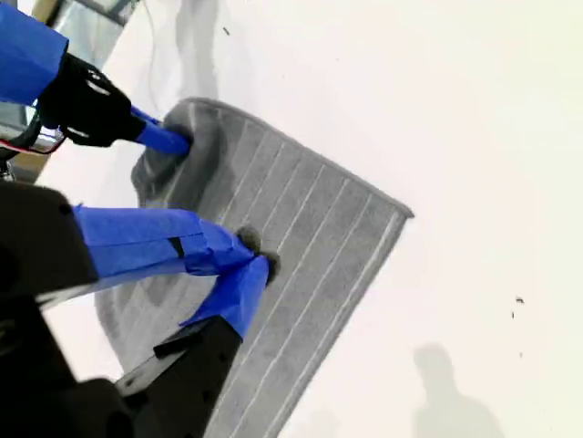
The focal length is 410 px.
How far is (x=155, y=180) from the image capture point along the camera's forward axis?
486mm

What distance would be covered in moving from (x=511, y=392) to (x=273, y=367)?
0.548 ft

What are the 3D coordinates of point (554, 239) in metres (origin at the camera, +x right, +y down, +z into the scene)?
(0.133, 0.011, 0.212)

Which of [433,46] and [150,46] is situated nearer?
[433,46]

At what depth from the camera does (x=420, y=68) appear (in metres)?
0.280

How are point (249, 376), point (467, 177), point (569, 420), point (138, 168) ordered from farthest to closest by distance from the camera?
point (138, 168), point (249, 376), point (467, 177), point (569, 420)

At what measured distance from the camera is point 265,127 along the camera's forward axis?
37.5cm

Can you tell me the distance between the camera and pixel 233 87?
1.378 ft

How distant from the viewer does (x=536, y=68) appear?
23.2 centimetres

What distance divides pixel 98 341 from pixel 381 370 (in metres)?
0.390

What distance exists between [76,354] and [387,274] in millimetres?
467

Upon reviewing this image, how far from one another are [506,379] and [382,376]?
0.240ft

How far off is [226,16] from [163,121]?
139mm

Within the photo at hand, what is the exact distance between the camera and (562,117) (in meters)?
0.219

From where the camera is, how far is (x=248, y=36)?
1.382 ft

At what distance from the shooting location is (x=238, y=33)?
0.433 metres

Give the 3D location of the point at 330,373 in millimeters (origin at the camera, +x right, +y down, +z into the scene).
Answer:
(24, 107, 285)

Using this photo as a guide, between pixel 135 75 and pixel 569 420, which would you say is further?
pixel 135 75

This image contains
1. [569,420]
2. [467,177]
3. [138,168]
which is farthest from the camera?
[138,168]

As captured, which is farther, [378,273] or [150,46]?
[150,46]

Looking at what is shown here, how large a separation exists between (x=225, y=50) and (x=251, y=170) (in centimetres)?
15.3

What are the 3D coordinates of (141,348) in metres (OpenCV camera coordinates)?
(-0.164, 0.139, 0.442)

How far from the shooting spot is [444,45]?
27.2 cm
